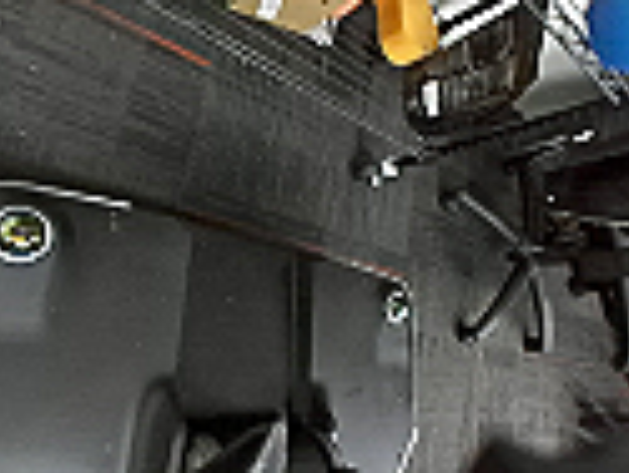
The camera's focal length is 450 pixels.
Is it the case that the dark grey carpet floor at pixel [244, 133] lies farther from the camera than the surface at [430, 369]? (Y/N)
N
